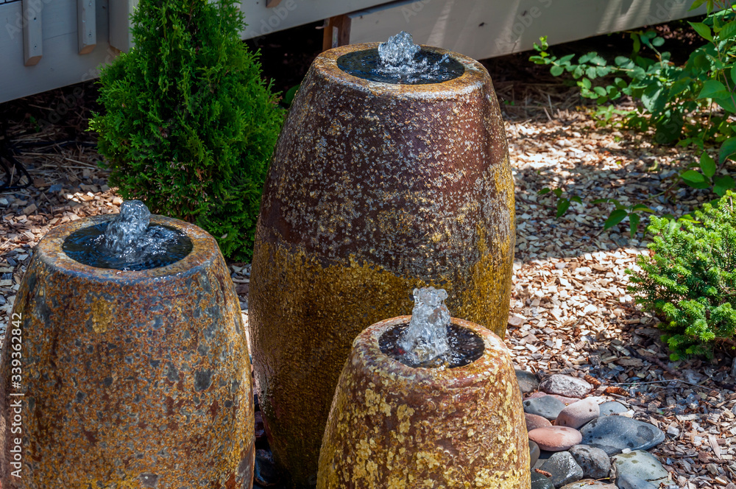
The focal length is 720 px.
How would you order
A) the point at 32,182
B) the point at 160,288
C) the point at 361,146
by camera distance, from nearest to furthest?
1. the point at 160,288
2. the point at 361,146
3. the point at 32,182

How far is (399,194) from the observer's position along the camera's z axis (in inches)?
94.0

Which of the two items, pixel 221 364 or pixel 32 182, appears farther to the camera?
pixel 32 182

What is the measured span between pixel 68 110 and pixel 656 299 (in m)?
4.98

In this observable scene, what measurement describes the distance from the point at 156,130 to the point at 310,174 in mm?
2265

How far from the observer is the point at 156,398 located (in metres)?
1.92

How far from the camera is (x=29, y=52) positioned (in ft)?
16.3

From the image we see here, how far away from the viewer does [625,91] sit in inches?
260

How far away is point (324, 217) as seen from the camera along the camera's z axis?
2.44m

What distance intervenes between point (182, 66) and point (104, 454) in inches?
115

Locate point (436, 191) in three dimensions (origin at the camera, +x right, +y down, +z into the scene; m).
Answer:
(0.23, -0.18, 2.41)

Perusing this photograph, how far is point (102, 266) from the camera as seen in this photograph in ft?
6.33

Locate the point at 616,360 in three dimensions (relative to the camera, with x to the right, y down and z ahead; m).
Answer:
(1.44, 0.67, 4.18)

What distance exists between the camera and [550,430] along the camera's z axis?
3.43 metres

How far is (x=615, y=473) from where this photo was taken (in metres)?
3.21

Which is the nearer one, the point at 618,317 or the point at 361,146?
the point at 361,146

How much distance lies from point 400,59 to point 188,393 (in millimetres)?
1479

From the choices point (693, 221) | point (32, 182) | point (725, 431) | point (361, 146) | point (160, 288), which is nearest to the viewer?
point (160, 288)

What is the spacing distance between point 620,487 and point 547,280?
196 centimetres

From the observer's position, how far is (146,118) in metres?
4.49

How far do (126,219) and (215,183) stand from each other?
2.62 m

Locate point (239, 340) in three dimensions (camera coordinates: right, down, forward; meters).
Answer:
(-0.38, 0.28, 2.13)

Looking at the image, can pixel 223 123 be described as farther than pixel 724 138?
No
